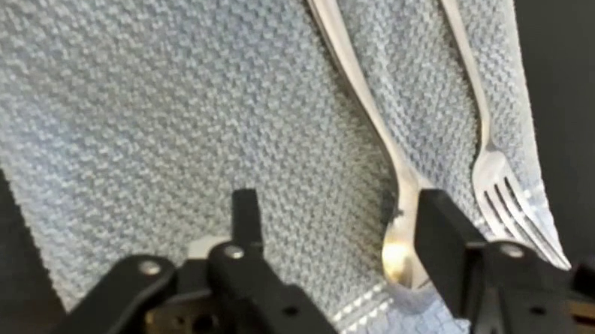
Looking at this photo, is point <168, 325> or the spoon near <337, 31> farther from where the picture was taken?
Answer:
The spoon near <337, 31>
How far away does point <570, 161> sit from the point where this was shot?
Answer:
284 mm
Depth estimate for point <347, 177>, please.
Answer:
210 mm
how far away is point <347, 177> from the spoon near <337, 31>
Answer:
53 mm
